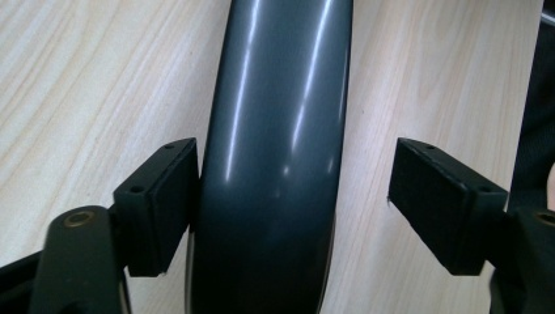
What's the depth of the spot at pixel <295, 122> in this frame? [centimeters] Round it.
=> 8 centimeters
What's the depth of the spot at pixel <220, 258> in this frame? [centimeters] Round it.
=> 8 centimeters
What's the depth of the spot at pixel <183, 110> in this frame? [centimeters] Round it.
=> 15 centimeters
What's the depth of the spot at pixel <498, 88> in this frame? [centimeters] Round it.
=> 18 centimeters
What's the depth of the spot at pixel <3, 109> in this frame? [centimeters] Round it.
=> 14 centimeters
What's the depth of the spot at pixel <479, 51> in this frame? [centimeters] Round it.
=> 18 centimeters
